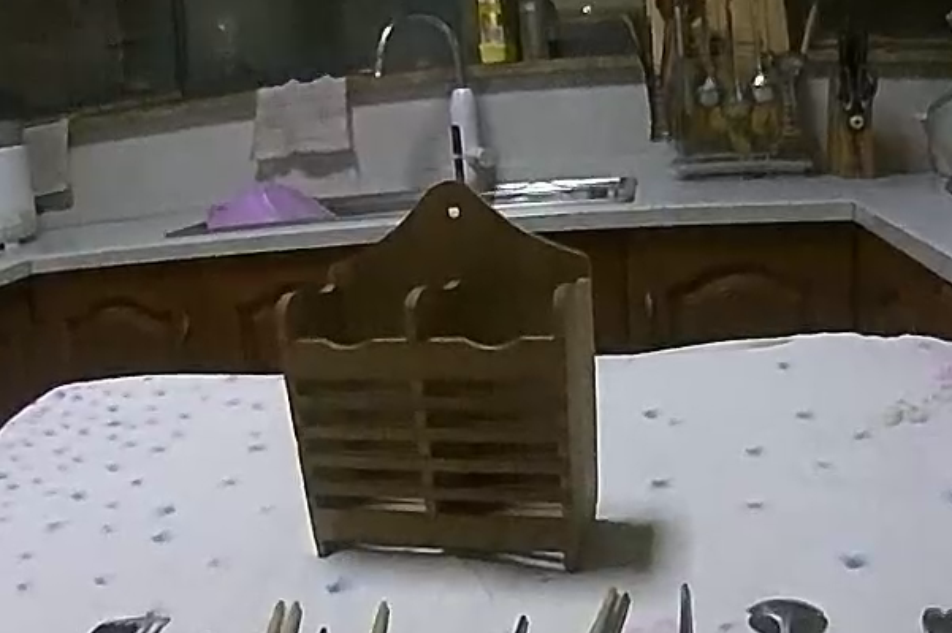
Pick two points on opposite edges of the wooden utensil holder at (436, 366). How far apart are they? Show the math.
Real size ~ 18.9 cm
Edge pixels: (435, 187), (441, 550)
Size in pixels = sqrt((441 - 435)**2 + (550 - 187)**2) = 363 px
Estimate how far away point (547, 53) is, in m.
1.988
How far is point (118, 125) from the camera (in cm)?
211.3
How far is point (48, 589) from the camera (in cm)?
47.2
